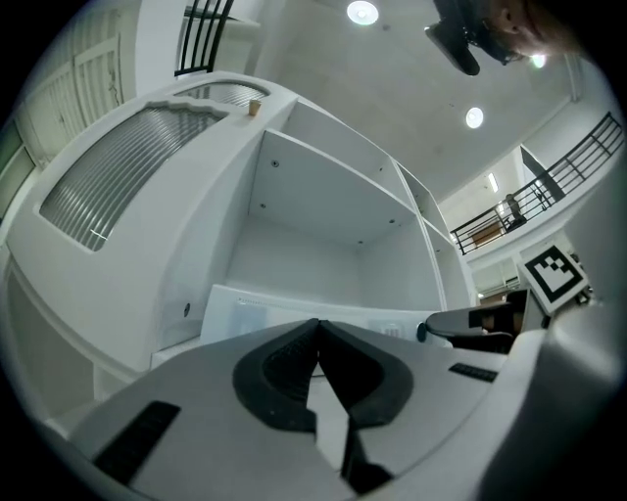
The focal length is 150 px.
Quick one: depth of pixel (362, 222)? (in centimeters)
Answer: 39.3 centimeters.
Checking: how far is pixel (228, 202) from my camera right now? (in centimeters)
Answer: 18.0 centimeters.
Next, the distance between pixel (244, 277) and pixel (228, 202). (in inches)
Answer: 7.9 inches.
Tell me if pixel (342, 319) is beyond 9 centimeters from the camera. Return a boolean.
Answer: True
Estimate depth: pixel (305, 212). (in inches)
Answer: 14.8 inches.
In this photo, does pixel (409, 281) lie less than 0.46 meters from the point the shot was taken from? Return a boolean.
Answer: True
